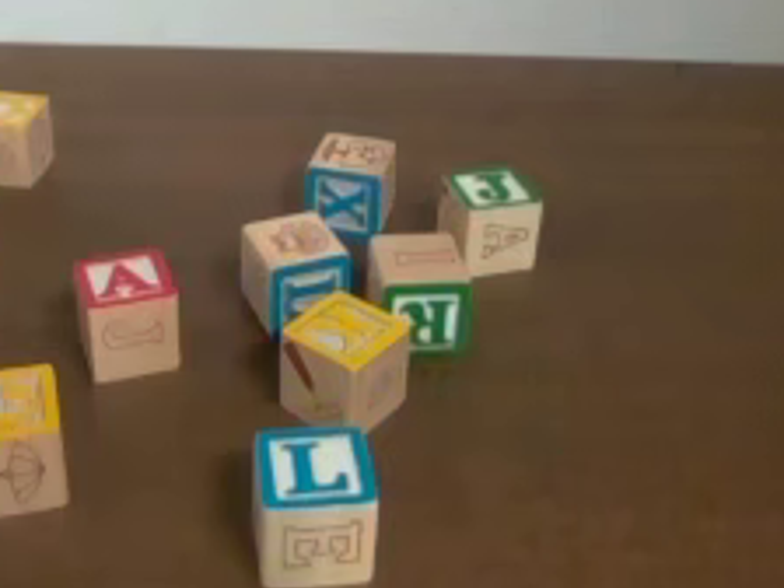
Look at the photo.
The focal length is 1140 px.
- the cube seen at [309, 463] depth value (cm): 30.2
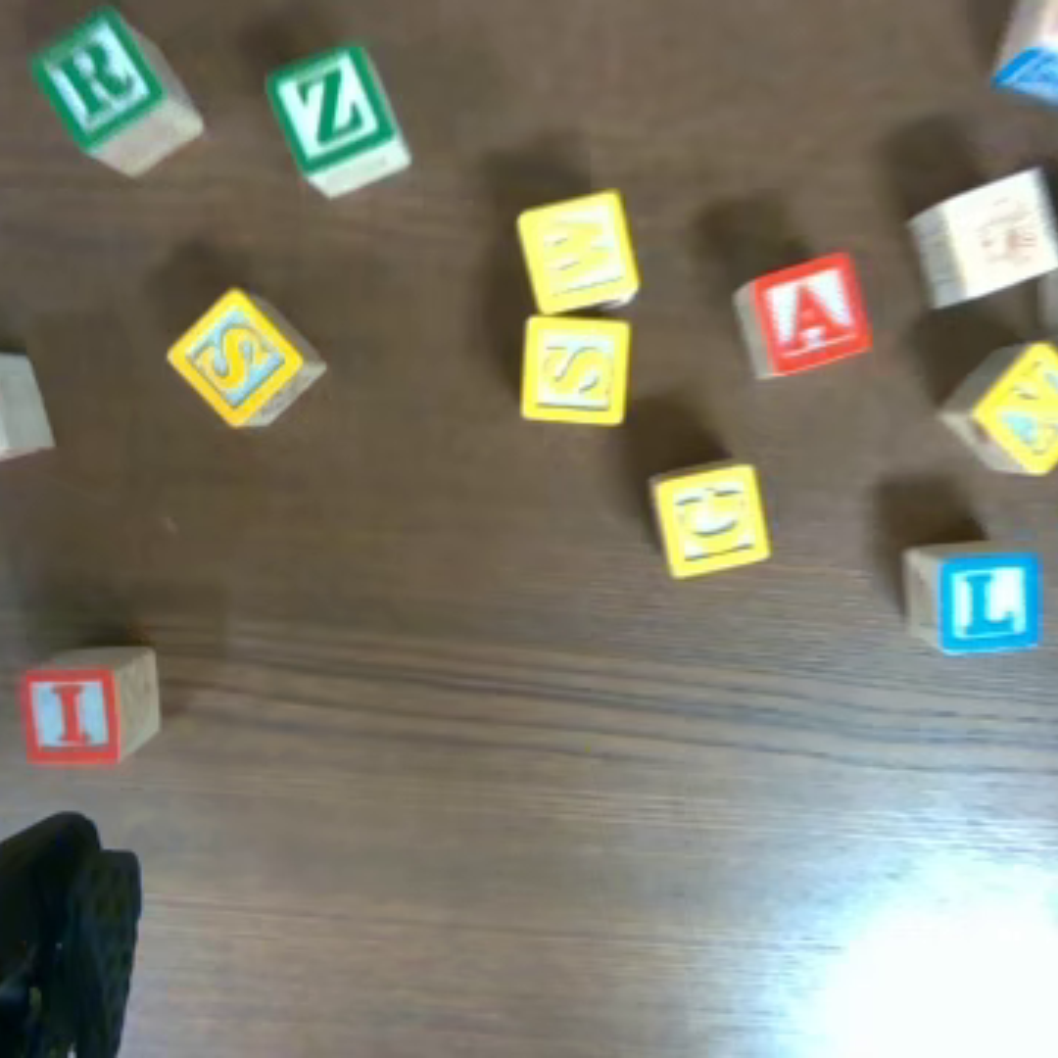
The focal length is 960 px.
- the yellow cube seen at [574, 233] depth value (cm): 28.1
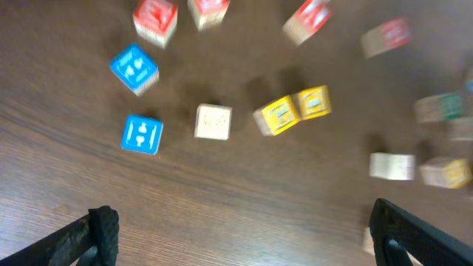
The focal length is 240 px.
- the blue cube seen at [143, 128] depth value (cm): 21.5
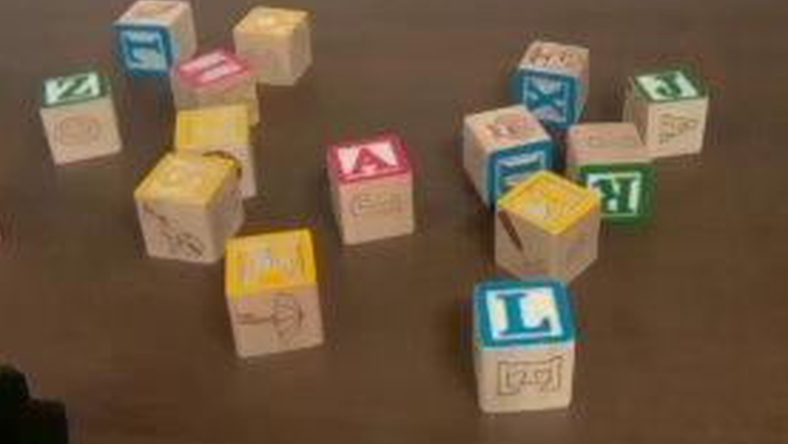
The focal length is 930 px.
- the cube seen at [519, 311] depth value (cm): 30.1
